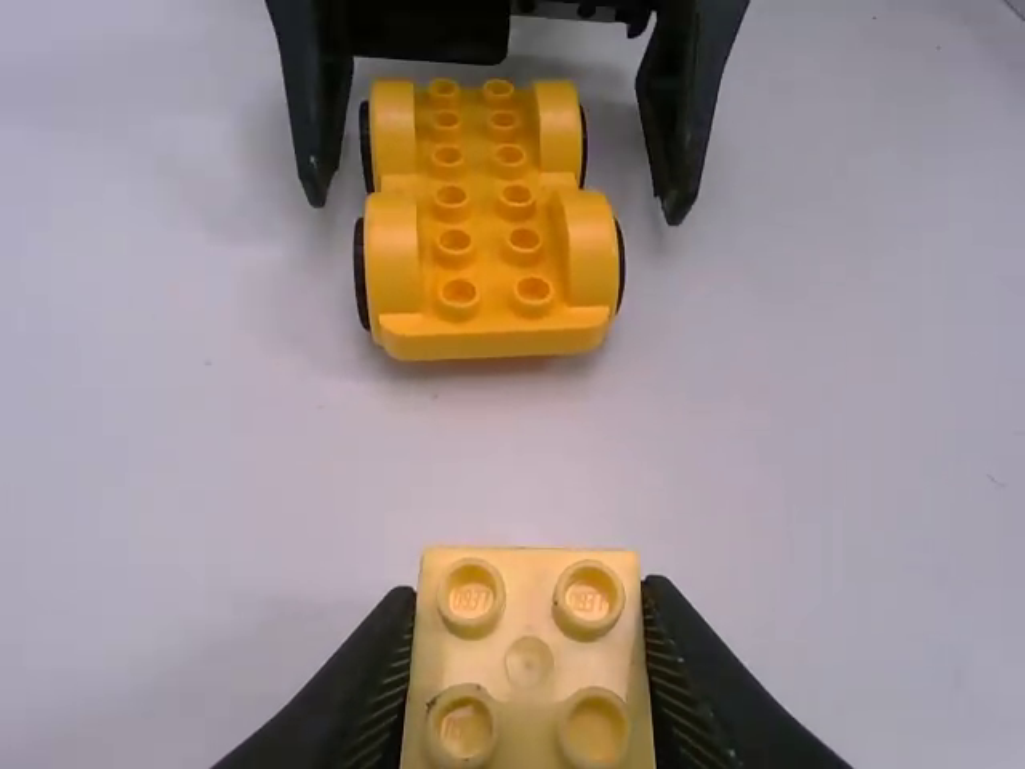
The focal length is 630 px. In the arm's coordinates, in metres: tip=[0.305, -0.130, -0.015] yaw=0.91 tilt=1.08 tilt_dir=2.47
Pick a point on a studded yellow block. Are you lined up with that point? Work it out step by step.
Studded yellow block: pixel (529, 676)
Where the gripper would land if it went straight down: (529, 617)
Error right in the image ≈ -0.001 m
Error up in the image ≈ -0.011 m
Image right, in the arm's axes = (cos(yaw), sin(yaw)) = (cos(0.91), sin(0.91)) = (0.614, 0.790)
Image up, in the arm's axes = (-sin(yaw), cos(yaw)) = (-0.790, 0.614)
Move = error right * image right + error up * image up = -0.001 * (0.614, 0.790) + (-0.011) * (-0.790, 0.614) = (0.008, -0.008) m
Target = tip + move = (0.305, -0.130) + (0.008, -0.008) = (0.313, -0.138) m
Length of the move = sqrt(0.008^2 + (-0.008)^2) = 0.011 m
Lined up (within 0.02 m)? 0.011 < 0.02, so yes
